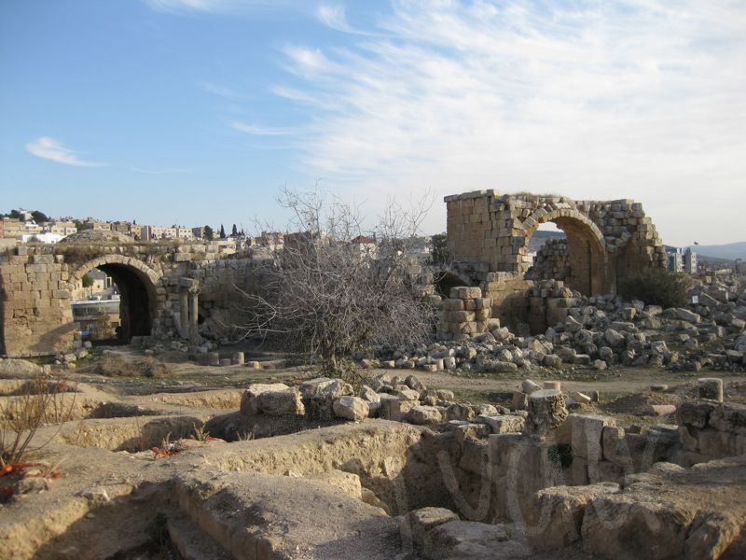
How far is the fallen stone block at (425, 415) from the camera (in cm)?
721.9
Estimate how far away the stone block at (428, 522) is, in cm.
395.3
